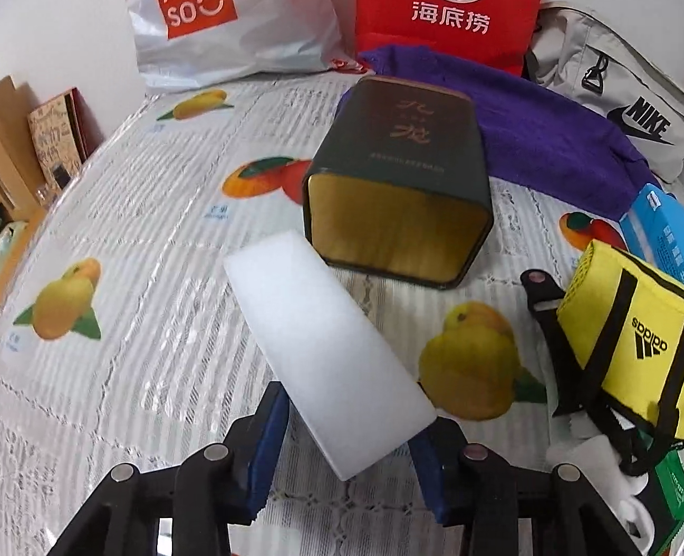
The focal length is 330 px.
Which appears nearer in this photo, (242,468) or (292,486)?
(242,468)

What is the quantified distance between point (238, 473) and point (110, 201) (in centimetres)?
24.1

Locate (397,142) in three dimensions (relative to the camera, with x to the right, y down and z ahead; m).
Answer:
(0.024, -0.061, 0.135)

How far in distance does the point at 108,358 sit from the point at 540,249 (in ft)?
0.887

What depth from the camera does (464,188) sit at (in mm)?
121

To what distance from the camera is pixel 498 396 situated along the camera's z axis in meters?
0.133

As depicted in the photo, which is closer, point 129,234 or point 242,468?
point 242,468

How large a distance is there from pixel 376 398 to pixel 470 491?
0.114 feet

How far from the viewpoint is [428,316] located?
0.158 metres

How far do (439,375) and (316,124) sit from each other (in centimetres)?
22.4

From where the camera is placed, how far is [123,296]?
159 mm

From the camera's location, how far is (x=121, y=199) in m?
0.207

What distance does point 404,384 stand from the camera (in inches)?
3.28

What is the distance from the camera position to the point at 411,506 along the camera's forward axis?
10.5 centimetres

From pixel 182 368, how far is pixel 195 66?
34.0 cm

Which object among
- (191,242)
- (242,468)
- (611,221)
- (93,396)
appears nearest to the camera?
(242,468)

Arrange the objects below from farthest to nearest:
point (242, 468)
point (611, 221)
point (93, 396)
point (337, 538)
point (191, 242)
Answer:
1. point (611, 221)
2. point (191, 242)
3. point (93, 396)
4. point (337, 538)
5. point (242, 468)

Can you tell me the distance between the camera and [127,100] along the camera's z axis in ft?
1.518

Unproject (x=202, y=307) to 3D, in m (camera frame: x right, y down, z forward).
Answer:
(-0.072, 0.014, 0.156)

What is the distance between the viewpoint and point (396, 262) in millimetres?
159

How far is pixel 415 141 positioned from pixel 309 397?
11.8 centimetres

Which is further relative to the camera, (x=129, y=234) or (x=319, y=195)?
(x=129, y=234)

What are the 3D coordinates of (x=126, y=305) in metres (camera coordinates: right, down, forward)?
(-0.123, 0.013, 0.155)
